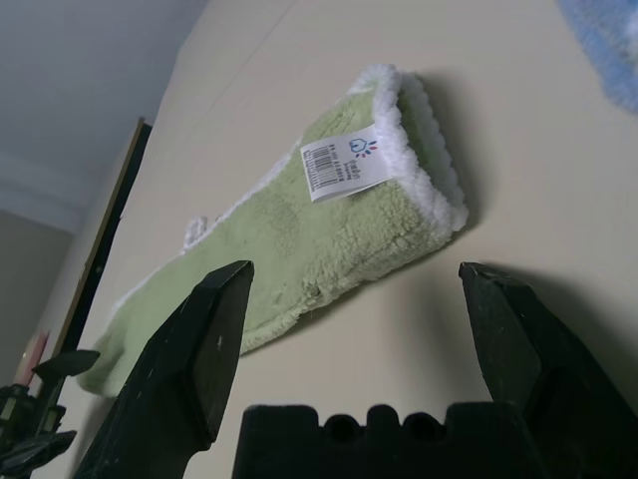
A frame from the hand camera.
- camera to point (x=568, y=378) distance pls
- 7.1 centimetres.
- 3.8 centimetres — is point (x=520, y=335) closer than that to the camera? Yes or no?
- No.
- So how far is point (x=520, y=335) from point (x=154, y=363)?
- 7.6 centimetres.
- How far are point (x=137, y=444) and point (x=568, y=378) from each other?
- 7.6 centimetres.
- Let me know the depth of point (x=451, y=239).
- 14.6 centimetres.
